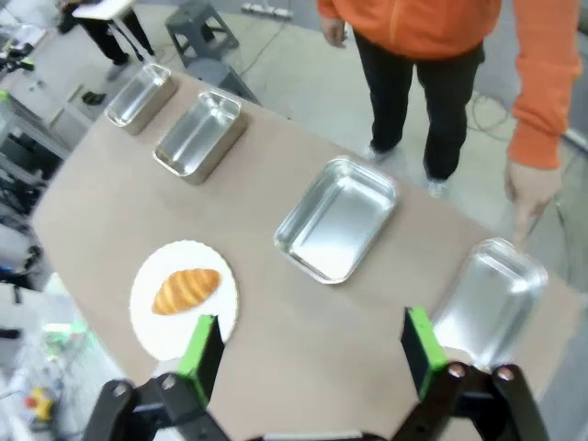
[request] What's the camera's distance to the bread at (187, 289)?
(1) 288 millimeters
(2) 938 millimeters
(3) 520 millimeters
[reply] 3
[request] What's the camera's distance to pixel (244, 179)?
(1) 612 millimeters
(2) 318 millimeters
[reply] 1
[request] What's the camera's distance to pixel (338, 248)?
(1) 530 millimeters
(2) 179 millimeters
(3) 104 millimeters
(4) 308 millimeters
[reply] 1
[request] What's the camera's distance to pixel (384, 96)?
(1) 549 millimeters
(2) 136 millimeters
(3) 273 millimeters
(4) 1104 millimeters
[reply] 4
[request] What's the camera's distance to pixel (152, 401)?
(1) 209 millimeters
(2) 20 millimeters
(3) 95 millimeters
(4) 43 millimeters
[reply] 3
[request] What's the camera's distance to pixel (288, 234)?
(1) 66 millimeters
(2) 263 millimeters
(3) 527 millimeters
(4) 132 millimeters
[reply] 3
